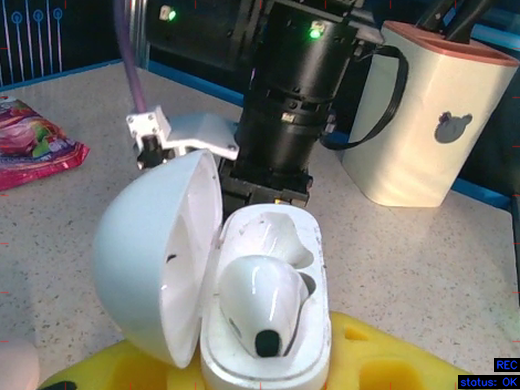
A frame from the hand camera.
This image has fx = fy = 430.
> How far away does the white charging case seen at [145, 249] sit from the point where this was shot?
6.2 cm
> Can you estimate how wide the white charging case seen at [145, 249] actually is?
4.4 cm
